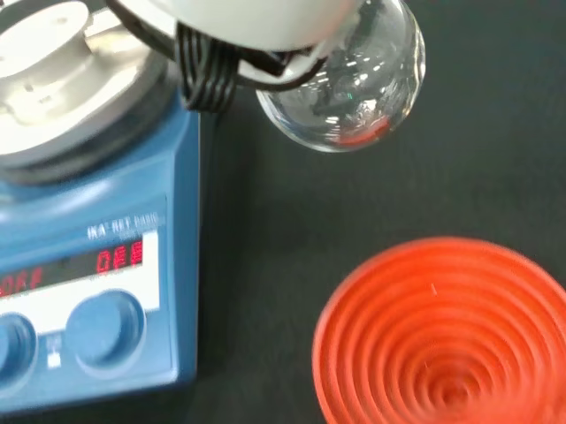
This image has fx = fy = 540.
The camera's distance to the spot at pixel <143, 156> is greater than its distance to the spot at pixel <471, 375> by 95 millimetres.
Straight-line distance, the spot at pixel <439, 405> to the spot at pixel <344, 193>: 145 millimetres.
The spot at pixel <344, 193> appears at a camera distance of 328 millimetres.
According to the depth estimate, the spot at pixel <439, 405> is 217 millimetres from the camera.
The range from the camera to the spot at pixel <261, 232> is 328 millimetres.
